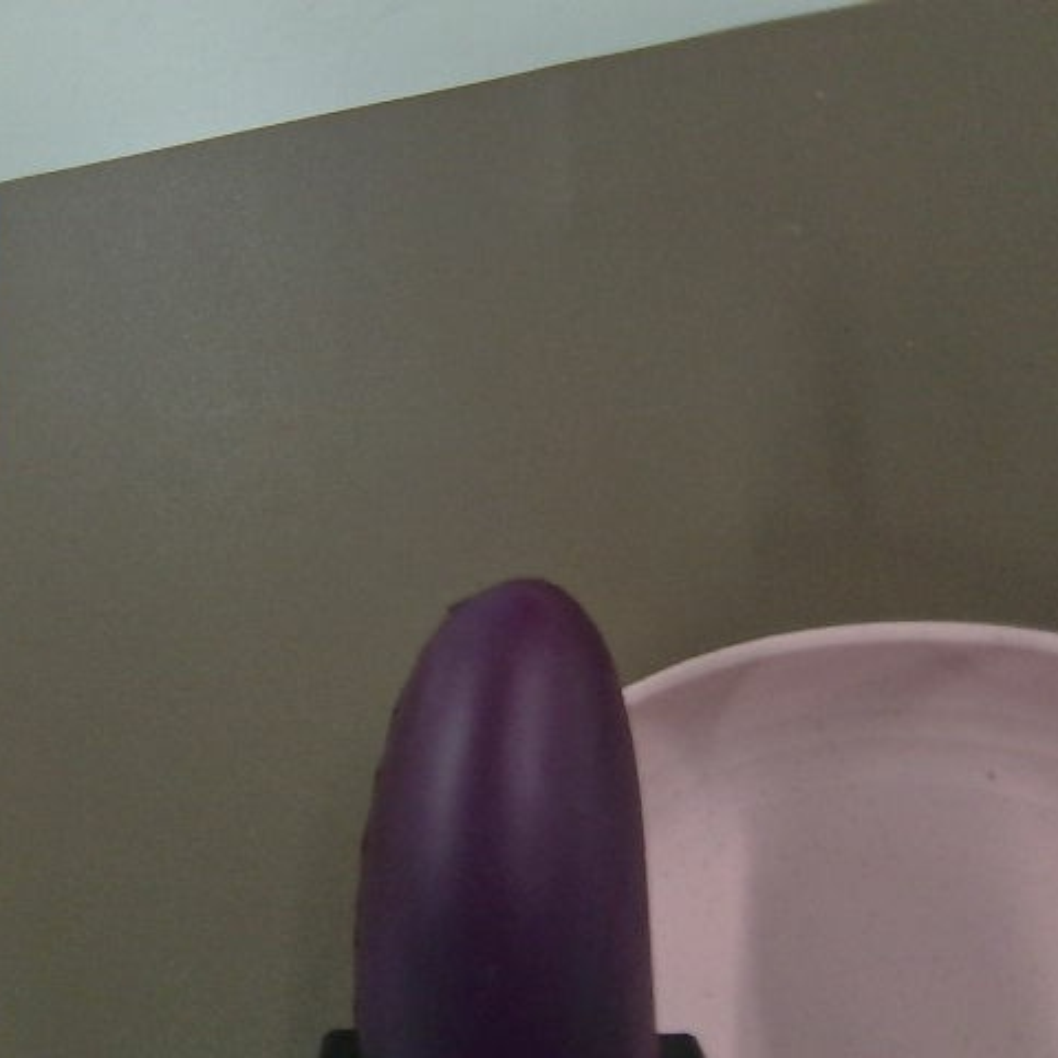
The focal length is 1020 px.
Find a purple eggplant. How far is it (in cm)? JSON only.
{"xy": [505, 898], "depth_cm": 13.5}
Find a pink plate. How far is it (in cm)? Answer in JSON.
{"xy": [895, 810], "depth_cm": 18.5}
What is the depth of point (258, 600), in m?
0.250
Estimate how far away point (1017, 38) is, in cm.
20.1
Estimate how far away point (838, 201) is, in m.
0.210
